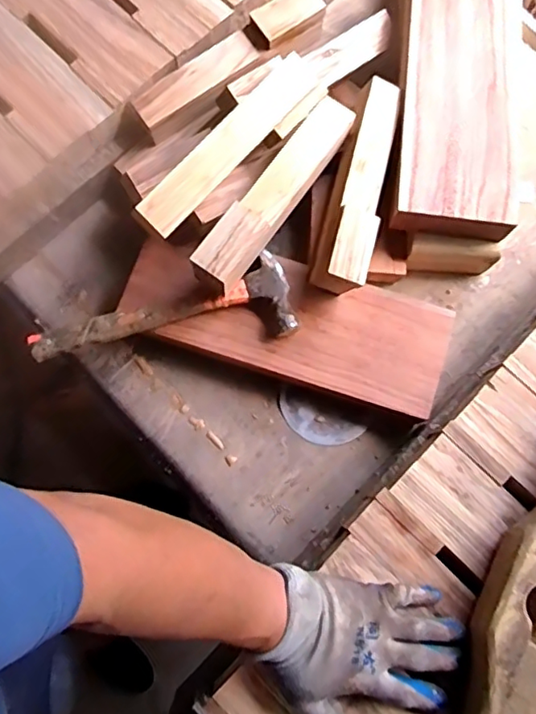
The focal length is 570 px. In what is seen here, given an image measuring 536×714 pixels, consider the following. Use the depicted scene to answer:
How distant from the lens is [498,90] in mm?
669

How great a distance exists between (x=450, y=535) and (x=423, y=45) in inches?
21.93

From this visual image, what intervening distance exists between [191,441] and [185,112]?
1.299 feet

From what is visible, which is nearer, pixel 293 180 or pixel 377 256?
pixel 293 180

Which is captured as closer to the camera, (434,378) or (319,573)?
(319,573)

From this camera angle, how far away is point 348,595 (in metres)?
0.529

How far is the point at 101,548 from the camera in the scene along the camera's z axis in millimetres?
295

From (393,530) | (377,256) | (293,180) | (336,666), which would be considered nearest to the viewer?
(336,666)

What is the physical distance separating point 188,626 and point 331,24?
2.590ft

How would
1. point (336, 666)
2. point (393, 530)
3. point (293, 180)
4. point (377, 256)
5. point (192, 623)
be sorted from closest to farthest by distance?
point (192, 623)
point (336, 666)
point (393, 530)
point (293, 180)
point (377, 256)

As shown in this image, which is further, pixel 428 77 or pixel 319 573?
pixel 428 77

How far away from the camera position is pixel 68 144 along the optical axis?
0.660m

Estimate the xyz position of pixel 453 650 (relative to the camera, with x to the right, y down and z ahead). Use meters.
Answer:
(0.172, 0.273, 0.529)

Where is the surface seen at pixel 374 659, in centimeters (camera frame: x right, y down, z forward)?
(9.5, 27.0, 50.8)

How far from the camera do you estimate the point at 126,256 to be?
0.726 meters

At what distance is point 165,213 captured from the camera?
591 millimetres

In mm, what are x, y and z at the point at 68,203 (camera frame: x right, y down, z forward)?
(-247, -190, 708)

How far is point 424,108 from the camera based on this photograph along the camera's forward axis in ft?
2.164

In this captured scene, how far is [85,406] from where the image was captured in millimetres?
1247

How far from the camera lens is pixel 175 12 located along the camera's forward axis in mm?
697

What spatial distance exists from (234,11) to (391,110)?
0.773 ft

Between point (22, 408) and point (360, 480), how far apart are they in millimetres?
866
